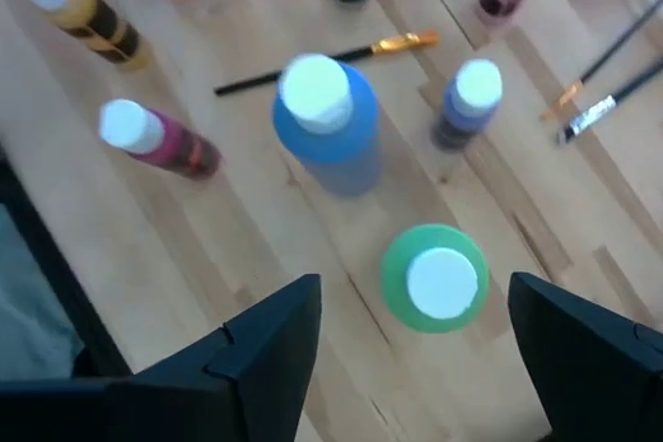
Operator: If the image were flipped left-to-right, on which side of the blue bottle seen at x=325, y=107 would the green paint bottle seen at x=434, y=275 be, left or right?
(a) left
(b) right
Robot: a
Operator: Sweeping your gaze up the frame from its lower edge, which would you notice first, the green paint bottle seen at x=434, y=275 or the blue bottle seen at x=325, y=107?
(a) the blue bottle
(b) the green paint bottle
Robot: b
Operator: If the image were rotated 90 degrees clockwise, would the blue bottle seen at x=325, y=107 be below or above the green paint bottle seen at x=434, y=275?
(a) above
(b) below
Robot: a
